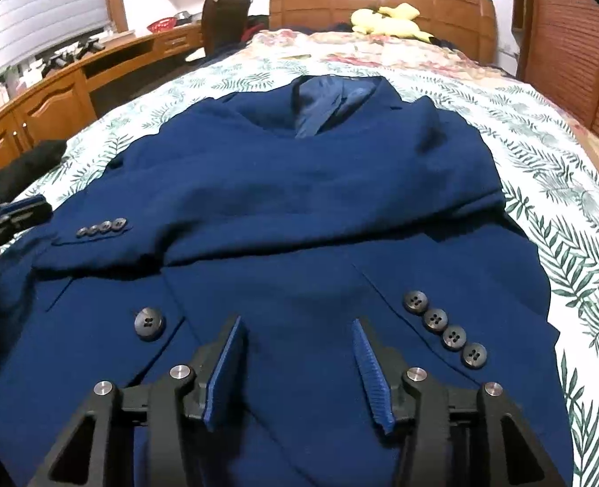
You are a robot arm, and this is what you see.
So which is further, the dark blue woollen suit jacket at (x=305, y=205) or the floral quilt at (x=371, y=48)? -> The floral quilt
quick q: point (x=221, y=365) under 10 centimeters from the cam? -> Yes
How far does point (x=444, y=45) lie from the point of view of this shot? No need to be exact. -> 104 centimeters
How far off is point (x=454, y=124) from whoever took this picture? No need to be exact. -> 30 centimeters
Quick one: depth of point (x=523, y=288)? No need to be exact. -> 12 centimeters
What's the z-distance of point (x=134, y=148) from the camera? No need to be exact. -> 29 centimeters
